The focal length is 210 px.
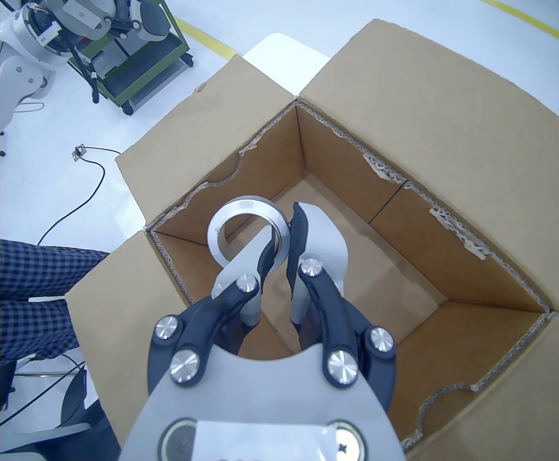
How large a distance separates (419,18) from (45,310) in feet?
7.860

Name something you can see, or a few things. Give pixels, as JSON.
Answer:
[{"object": "silver metal ring", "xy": [243, 204]}]

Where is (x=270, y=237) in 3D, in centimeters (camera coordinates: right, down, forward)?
(-0.1, 0.8, 11.5)

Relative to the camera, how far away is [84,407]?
0.582m

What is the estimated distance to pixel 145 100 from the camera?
1.499 metres

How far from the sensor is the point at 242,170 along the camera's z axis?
0.262 metres

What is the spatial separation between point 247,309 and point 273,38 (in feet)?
2.122

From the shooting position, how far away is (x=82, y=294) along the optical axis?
0.221 m

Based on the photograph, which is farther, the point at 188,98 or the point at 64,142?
the point at 64,142

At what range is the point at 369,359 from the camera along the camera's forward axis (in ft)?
0.214

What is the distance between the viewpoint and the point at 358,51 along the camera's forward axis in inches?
8.32

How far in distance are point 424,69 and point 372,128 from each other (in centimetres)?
7.5

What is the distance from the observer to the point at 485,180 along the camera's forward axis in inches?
6.04

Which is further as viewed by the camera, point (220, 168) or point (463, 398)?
point (220, 168)

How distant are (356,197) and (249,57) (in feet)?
1.519

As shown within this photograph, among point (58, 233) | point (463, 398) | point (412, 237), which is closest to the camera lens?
point (463, 398)

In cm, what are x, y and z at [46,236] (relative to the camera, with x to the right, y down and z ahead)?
(-152.8, 10.0, 131.2)

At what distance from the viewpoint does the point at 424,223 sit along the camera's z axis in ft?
0.653
